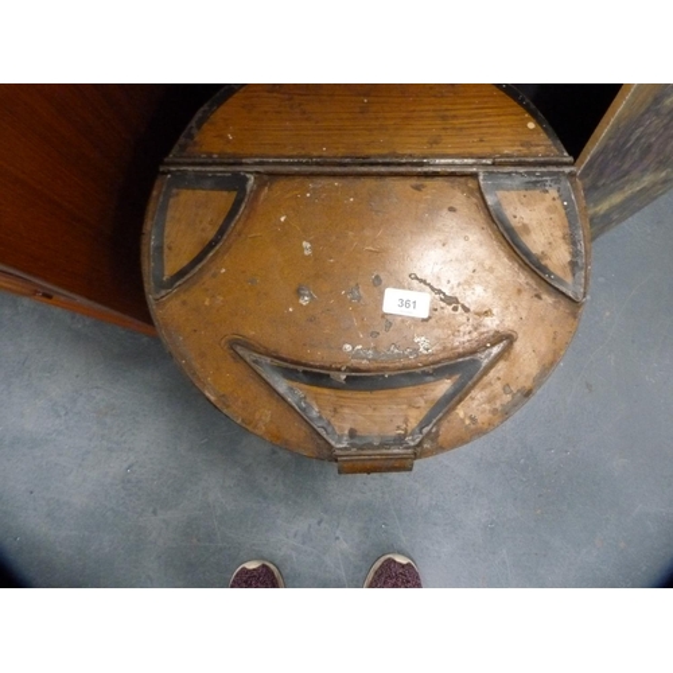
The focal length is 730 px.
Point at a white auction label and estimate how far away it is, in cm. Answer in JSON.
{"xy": [407, 303], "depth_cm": 77.1}
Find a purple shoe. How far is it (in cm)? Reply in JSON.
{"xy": [393, 572], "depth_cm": 106.7}
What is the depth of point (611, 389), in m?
1.149
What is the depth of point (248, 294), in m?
0.780
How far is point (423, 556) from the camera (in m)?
1.116
